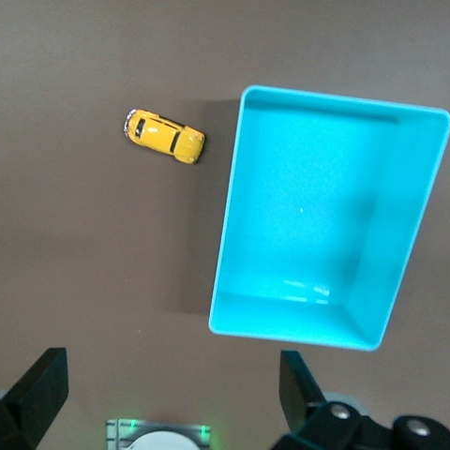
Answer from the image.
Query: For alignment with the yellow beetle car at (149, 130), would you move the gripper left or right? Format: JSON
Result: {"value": "left"}
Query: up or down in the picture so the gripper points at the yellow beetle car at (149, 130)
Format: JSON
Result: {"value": "up"}
